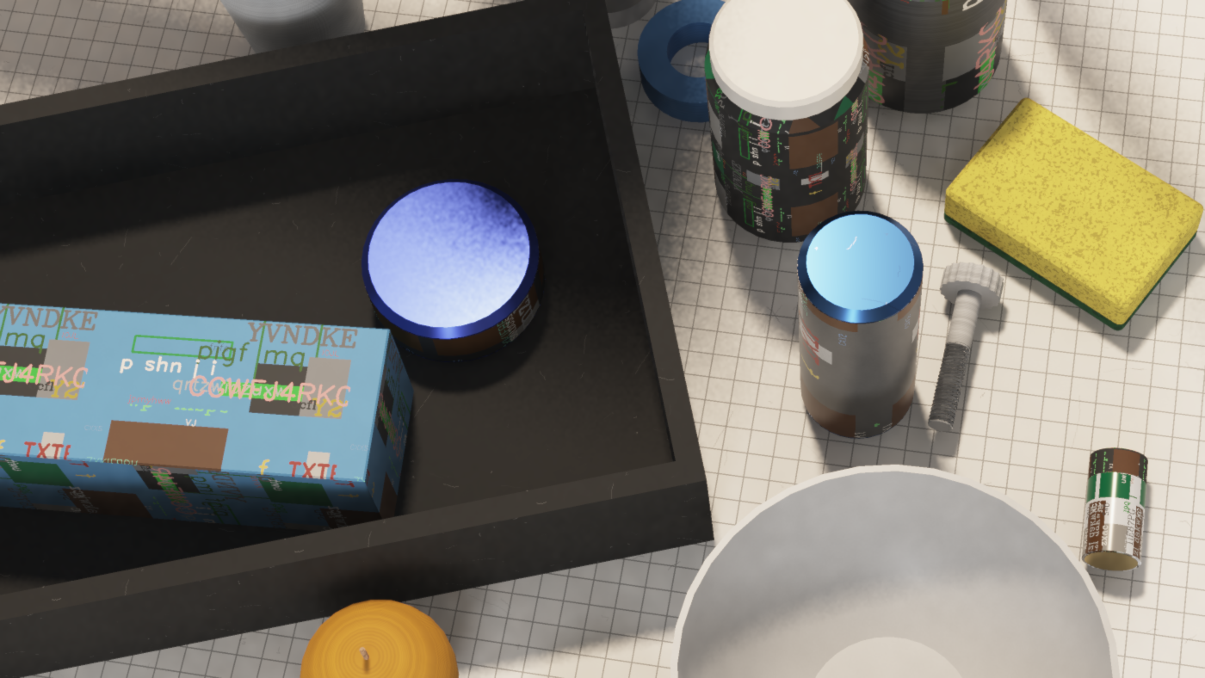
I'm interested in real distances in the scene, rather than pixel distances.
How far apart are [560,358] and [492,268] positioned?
56mm

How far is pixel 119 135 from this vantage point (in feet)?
3.848

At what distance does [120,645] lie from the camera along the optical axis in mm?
1093

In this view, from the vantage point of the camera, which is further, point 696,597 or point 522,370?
point 522,370

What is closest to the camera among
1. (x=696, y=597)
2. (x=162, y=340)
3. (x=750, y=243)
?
(x=696, y=597)

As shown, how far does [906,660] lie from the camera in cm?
107.1

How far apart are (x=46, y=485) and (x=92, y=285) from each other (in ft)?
0.408

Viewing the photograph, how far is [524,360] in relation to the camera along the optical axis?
115.0 centimetres

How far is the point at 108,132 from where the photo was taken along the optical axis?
1169mm

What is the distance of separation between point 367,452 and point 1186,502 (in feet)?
1.219

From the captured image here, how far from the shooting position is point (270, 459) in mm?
1062

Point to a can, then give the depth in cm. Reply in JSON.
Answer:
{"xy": [454, 270], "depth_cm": 113.4}

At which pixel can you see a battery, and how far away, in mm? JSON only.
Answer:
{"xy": [1115, 509], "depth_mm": 1069}

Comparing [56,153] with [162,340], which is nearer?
[162,340]

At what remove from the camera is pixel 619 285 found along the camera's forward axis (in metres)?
1.163

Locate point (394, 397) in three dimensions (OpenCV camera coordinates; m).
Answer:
(-0.095, 0.027, 1.105)

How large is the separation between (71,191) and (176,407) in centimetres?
18.7

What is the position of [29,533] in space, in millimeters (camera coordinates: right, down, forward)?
(-270, 92, 1135)

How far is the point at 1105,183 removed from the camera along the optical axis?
1.135 meters
